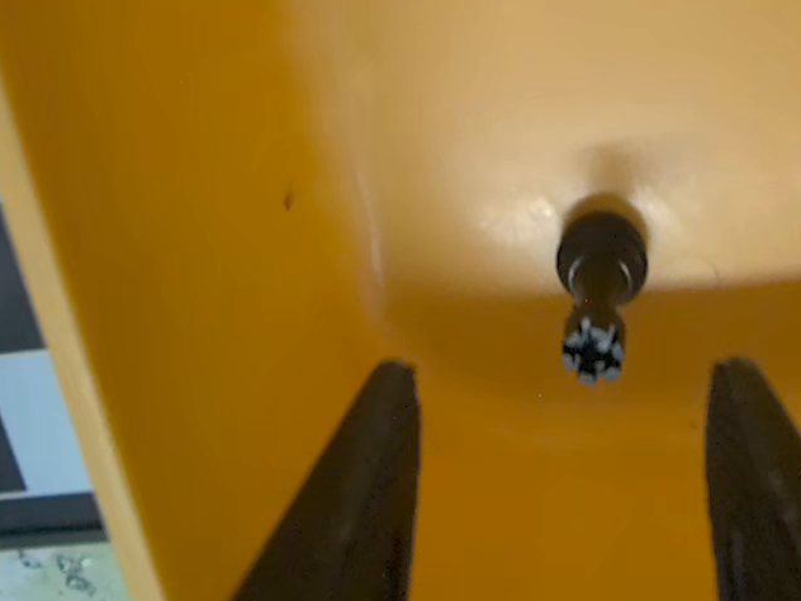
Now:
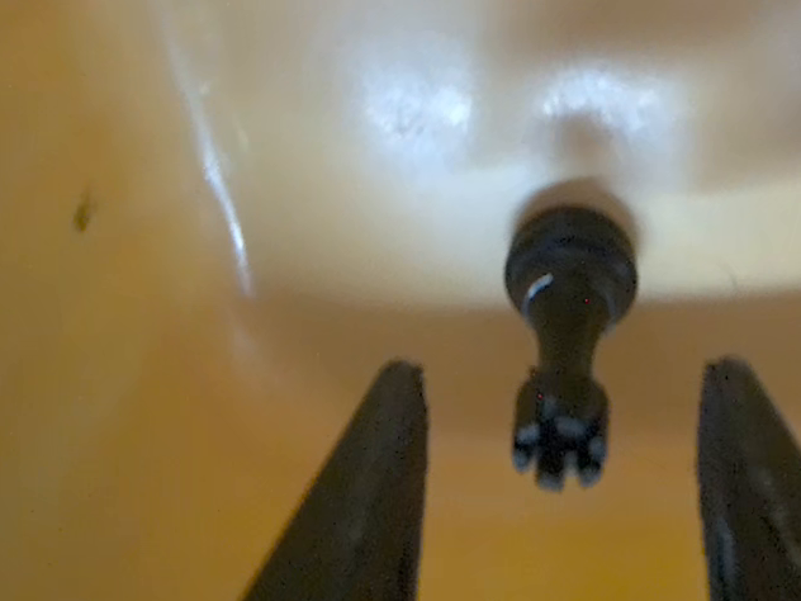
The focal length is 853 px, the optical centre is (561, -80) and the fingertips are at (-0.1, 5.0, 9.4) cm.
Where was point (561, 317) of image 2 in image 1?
[594, 278]
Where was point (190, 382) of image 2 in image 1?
[337, 324]
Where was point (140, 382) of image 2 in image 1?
[311, 324]
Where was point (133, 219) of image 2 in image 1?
[315, 209]
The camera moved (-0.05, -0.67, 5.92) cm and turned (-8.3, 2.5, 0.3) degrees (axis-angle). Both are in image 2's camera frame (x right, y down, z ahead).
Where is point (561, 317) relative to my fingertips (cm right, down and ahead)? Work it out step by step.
Same point in image 1: (594, 278)
Lens distortion: small
Corrected for the turn = (594, 278) rotated by (8.3, -2.5, -0.3) degrees = (557, 140)
Disparity in y = 140 - 317 = -177 px
Pixels from centre = 140 - (-80) = 220 px
Depth = (focal length * move down - pixels from centre * move ahead) / disparity = (853 * (-0.67) - 220 * 5.92) / (-177) = (-571.51 - 1302.4) / (-177) = -1873.91 / (-177) = 10.6 cm
Right of the camera ~ 0.0 cm
Down from the camera ~ 4.6 cm
From the fingertips = (right, down, depth) - fingertips = (0.0, 4.6, 10.6) - (-0.1, 5.0, 9.4) = (0.1, -0.4, 1.2) cm
Between the fingers? maybe
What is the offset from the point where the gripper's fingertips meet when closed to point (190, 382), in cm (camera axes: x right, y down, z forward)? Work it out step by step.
Same point in image 1: (337, 324)
Lens distortion: small
Corrected for the turn = (337, 324) rotated by (8.3, -2.5, -0.3) degrees = (312, 186)
Disparity in y = 186 - 382 = -196 px
Pixels from centre = 186 - (-80) = 266 px
Depth = (focal length * move down - pixels from centre * move ahead) / disparity = (853 * (-0.67) - 266 * 5.92) / (-196) = (-571.51 - 1574.72) / (-196) = -2146.23 / (-196) = 11.0 cm
Right of the camera ~ -4.7 cm
Down from the camera ~ 5.6 cm
From the fingertips = (right, down, depth) - fingertips = (-4.7, 5.6, 11.0) - (-0.1, 5.0, 9.4) = (-4.6, 0.6, 1.6) cm
Between the fingers? maybe
